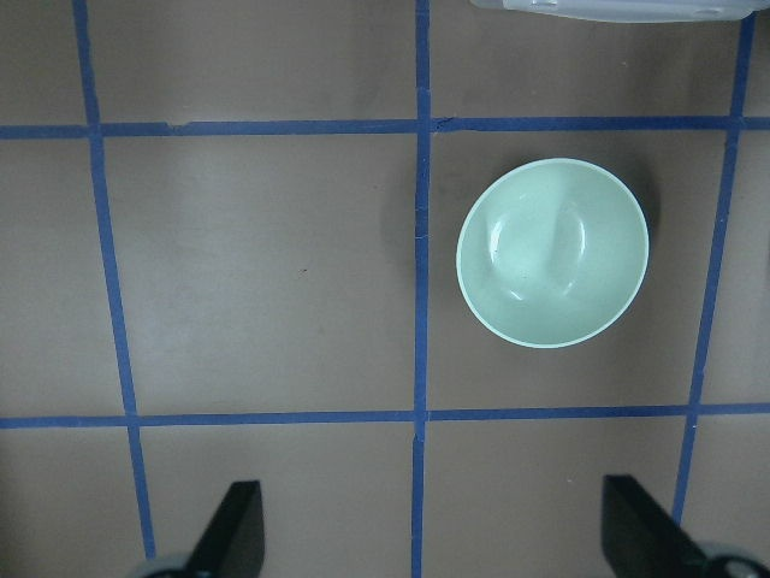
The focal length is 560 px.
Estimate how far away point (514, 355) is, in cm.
47.2
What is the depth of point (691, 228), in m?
0.446
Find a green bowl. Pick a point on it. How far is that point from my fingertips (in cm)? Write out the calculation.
Where the fingertips would meet: at (428, 490), depth ~ 16.0 cm
Green bowl: at (555, 241), depth ~ 44.0 cm
Ahead = object depth - fingertip depth = 44.0 - 16.0 = 28.0 cm
Right of the fingertips ~ 12.0 cm
Down from the fingertips ~ -9.5 cm
Straight-line distance = sqrt(ahead**2 + right**2 + down**2) = sqrt(28.0**2 + 12.0**2 + (-9.5)**2) = 31.9 cm
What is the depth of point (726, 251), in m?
0.451
